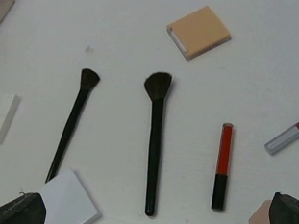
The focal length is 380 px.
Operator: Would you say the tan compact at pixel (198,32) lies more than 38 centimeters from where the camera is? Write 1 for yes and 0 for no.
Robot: 1
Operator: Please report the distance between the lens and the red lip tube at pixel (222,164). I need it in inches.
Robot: 16.1
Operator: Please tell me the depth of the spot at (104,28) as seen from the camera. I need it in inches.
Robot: 23.3
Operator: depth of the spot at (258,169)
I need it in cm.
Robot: 40.6
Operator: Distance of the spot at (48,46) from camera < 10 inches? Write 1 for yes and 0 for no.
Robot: 0
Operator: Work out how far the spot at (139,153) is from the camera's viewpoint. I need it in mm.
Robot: 454
